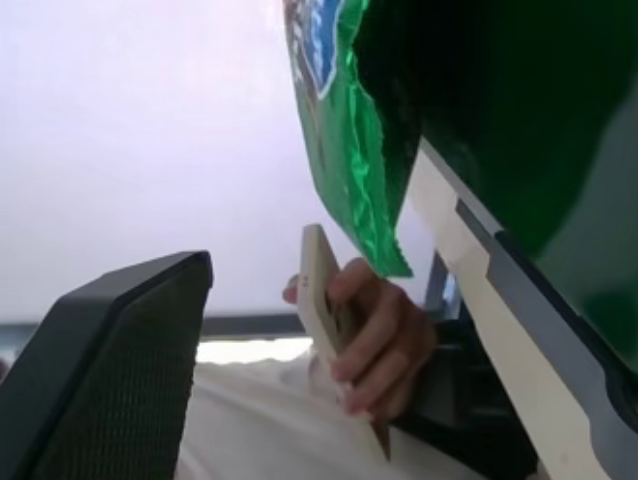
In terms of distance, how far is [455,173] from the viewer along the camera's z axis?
223mm

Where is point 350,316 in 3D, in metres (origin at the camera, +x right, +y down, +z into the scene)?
(0.022, 0.050, 0.511)

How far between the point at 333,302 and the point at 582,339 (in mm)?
346

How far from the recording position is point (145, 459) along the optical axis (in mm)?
81

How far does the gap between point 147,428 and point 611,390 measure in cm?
9.0

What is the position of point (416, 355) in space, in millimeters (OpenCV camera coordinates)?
(70, 82, 547)

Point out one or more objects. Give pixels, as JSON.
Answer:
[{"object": "bag", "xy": [343, 22]}, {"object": "green belt", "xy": [611, 119]}]

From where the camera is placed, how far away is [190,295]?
3.82 inches

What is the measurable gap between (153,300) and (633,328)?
89 mm

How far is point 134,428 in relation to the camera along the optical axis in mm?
79

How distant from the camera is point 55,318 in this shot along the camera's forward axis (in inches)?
3.11

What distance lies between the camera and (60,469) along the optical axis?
65mm

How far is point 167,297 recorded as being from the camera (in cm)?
8.9

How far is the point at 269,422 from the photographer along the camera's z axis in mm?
767
